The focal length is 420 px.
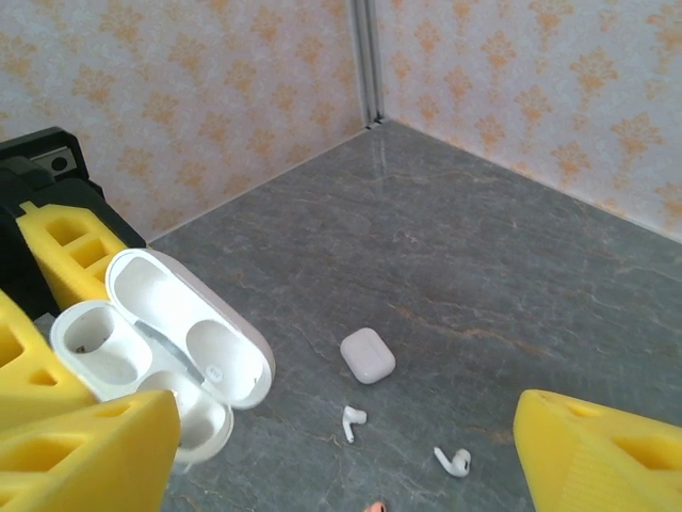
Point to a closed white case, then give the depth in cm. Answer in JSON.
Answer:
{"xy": [369, 355], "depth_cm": 42.9}

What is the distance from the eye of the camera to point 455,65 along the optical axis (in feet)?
2.227

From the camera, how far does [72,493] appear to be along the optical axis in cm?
6.0

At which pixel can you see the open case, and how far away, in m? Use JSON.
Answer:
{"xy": [160, 352], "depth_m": 0.122}

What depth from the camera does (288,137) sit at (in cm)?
82.2

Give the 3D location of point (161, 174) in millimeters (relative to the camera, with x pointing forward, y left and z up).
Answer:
(708, 314, 133)

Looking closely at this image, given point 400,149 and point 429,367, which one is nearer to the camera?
point 429,367

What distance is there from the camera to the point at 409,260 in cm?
54.5

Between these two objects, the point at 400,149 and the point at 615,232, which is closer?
the point at 615,232

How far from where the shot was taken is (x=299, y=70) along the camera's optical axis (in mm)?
769

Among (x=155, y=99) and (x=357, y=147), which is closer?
(x=155, y=99)

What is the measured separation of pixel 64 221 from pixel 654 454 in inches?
6.64

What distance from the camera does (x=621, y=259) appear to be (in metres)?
0.493

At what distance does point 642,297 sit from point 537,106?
0.983 ft

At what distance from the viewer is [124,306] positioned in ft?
0.402

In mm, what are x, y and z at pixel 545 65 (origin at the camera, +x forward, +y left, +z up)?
(556, -269, 251)

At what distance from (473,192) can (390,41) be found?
0.355 m

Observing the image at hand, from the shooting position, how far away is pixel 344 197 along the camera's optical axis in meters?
0.669

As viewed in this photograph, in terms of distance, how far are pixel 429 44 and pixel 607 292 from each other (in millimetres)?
487
